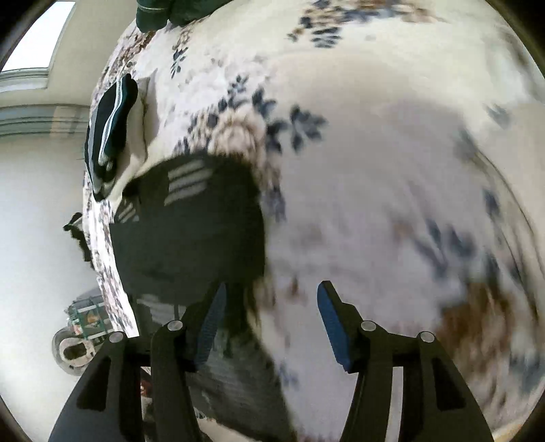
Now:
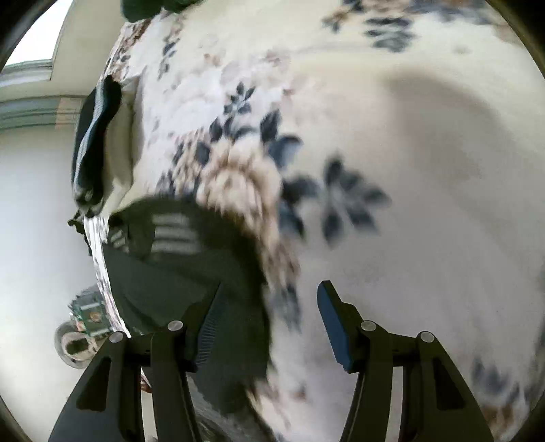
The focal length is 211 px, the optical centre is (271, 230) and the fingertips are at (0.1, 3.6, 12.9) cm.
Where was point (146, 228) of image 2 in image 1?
[156, 191]
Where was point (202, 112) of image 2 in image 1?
[211, 95]
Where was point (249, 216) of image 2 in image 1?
[246, 152]
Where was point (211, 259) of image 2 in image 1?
[218, 187]
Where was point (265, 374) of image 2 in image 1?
[263, 278]
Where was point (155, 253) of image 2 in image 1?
[168, 205]
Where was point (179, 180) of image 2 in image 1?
[193, 142]
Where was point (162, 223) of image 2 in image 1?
[178, 176]
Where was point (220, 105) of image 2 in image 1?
[224, 90]
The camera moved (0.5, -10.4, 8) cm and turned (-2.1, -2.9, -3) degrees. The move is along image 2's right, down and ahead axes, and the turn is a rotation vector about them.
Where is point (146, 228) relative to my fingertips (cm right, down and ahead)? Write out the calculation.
In image 1: (156, 191)
Lens distortion: too large to triangulate
Depth by eye ≈ 28.4 cm
Right of the camera ≈ -19.2 cm
Down from the camera ≈ -0.3 cm
Offset = (right, down, depth) - fingertips = (-19.2, -0.3, 28.4) - (0.1, 3.6, 12.9) = (-19.3, -3.9, 15.5) cm
Between the fingers? no
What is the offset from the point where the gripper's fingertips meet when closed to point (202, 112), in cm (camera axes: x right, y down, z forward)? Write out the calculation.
In image 1: (211, 95)
Lens distortion: too large to triangulate
Depth by eye ≈ 19.4 cm
Right of the camera ≈ -7.5 cm
Down from the camera ≈ -13.0 cm
Offset = (right, down, depth) - fingertips = (-7.5, -13.0, 19.4) - (0.1, 3.6, 12.9) = (-7.6, -16.6, 6.5) cm
Between the fingers? no
